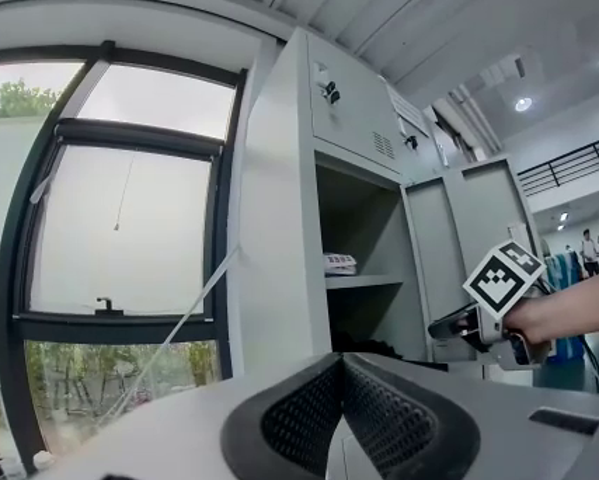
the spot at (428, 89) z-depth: 138 cm
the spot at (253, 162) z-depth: 60 cm
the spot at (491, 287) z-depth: 19 cm
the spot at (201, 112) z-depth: 107 cm
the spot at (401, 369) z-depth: 7 cm
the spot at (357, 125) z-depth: 43 cm
